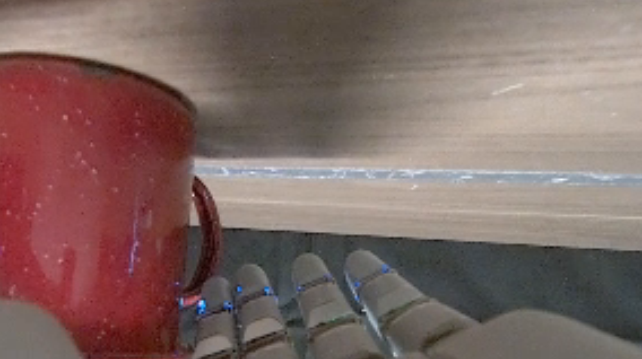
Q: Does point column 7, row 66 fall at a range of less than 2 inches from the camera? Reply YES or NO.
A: NO
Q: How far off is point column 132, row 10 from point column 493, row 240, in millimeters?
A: Best guess: 437 millimeters.
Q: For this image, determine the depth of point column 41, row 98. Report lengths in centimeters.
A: 11.8 centimeters, roughly.
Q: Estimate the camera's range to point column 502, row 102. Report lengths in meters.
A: Looks like 0.162 meters.
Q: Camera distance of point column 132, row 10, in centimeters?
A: Looks like 11.1 centimeters.
